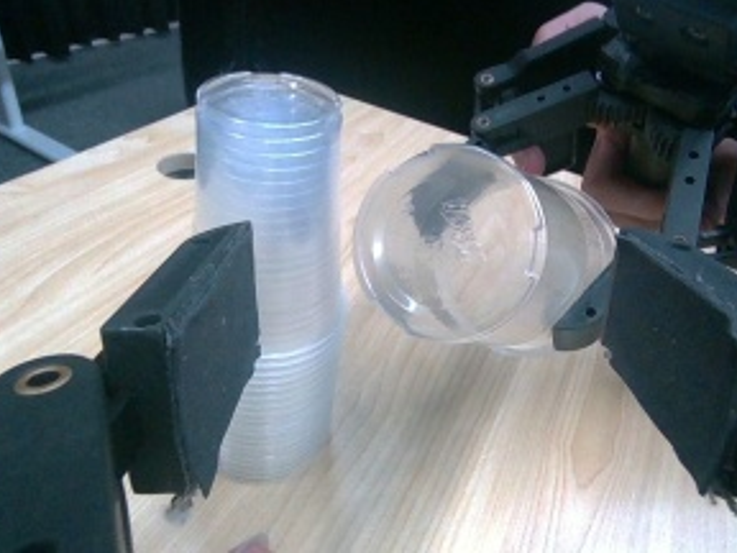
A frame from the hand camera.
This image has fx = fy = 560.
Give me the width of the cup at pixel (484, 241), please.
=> Close to 1.7 inches.
